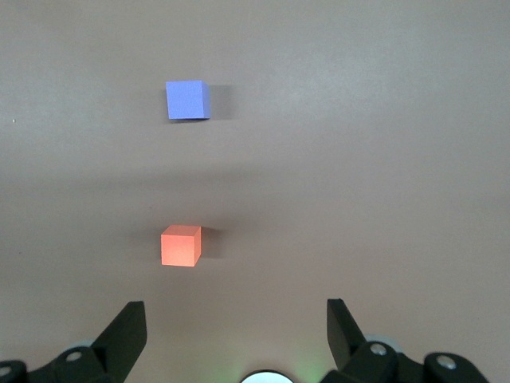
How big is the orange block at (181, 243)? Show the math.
Actual size ≈ 7.9 cm
Endpoints: (181, 225), (181, 266)
Size in pixels = 266 - 225 = 41 px
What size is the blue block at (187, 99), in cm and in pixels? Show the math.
Actual size ≈ 6.9 cm
Endpoints: (167, 100), (208, 99)
Size in pixels = √((208 - 167)² + (100 - 99)²) = 41 px
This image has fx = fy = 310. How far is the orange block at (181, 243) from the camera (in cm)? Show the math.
Depth = focal length × actual size / size in pixels = 310 × 7.9 / 41 = 59.7 cm
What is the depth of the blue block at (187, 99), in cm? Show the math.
Depth = focal length × actual size / size in pixels = 310 × 6.9 / 41 = 52.2 cm
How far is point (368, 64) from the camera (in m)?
0.541
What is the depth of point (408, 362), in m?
0.105
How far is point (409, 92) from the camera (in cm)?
54.9
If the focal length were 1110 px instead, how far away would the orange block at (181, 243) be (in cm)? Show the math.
Depth = focal length × actual size / size in pixels = 1110 × 7.9 / 41 = 213.9 cm
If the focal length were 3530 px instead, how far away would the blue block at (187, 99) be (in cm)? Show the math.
Depth = focal length × actual size / size in pixels = 3530 × 6.9 / 41 = 594.1 cm
